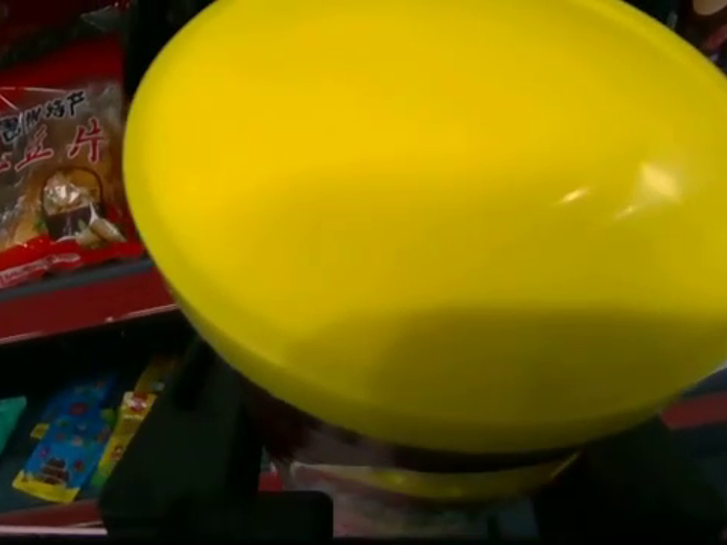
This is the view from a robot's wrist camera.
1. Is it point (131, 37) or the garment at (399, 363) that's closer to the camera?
not visible
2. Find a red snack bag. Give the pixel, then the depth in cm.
(50, 182), 47.7 centimeters
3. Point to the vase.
not in this picture
